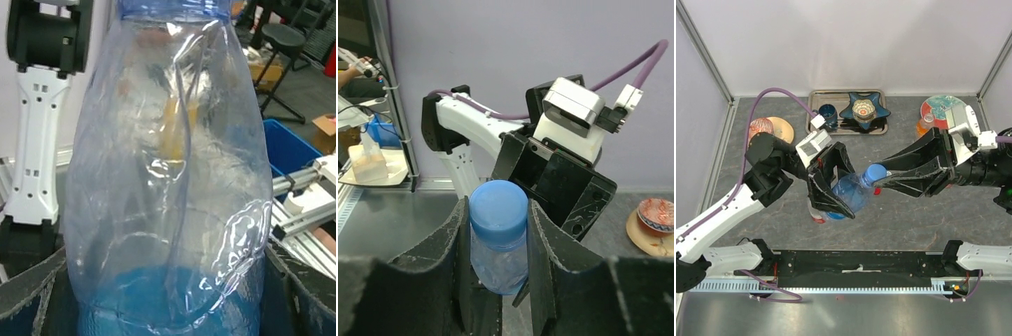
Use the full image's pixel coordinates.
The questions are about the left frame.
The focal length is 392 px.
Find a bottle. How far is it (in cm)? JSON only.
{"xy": [172, 192], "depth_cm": 8.5}
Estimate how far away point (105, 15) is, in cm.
69.4
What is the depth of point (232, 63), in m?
0.091
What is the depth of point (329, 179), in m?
0.948
